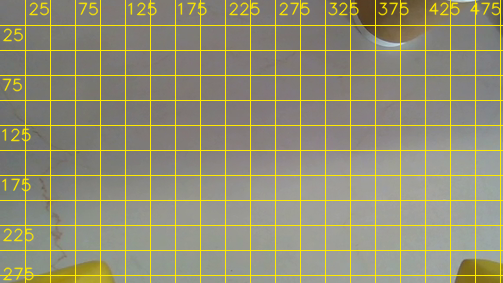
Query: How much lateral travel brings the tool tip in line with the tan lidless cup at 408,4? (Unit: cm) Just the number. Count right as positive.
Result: 8.1
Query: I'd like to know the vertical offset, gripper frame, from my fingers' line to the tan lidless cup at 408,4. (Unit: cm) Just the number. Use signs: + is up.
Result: 6.3
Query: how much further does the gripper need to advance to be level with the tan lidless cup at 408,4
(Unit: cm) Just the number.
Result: 16.8
